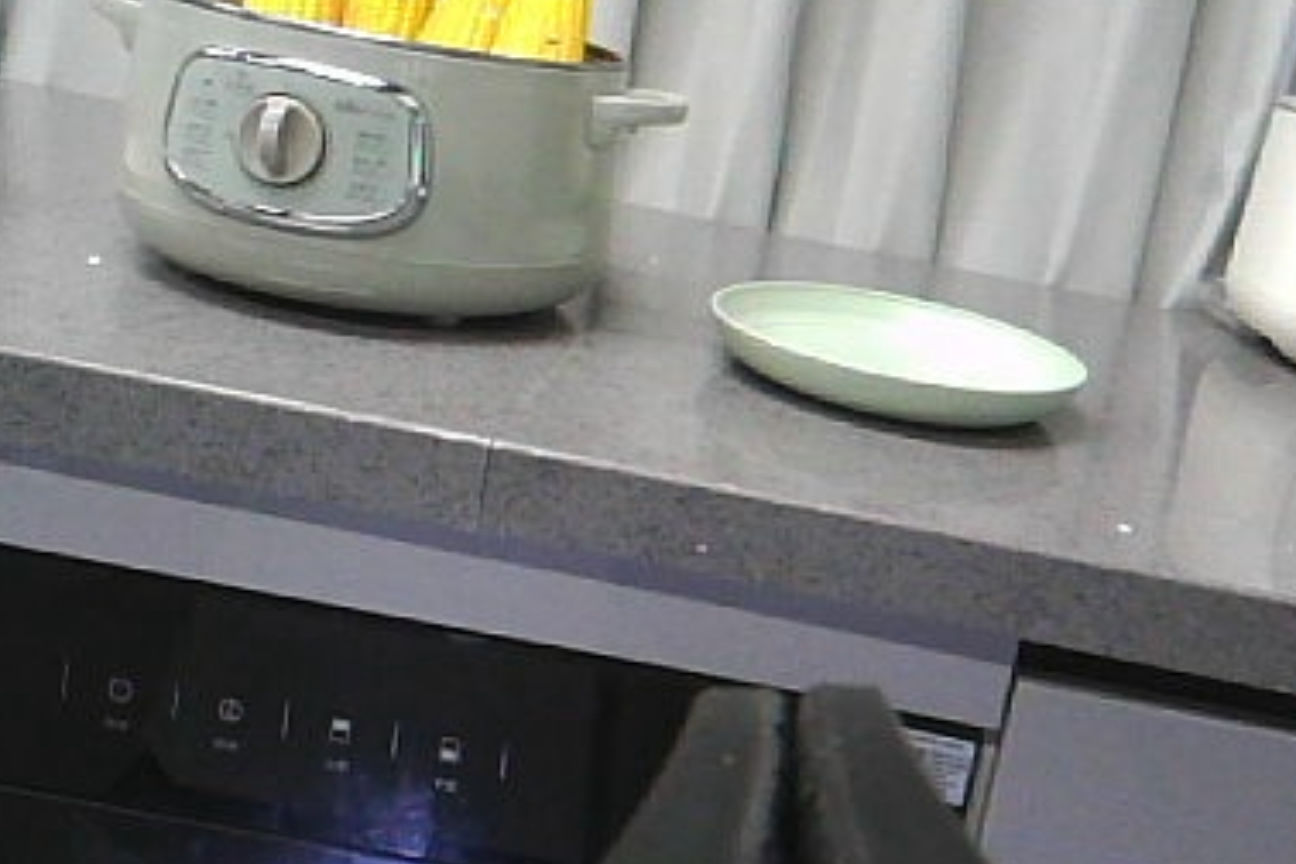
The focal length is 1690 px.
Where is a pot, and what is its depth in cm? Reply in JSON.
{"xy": [313, 162], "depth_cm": 75.3}
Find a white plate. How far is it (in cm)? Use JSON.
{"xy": [954, 392], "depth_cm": 79.3}
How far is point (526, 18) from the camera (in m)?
0.896
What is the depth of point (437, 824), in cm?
73.6
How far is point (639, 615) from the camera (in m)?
0.704
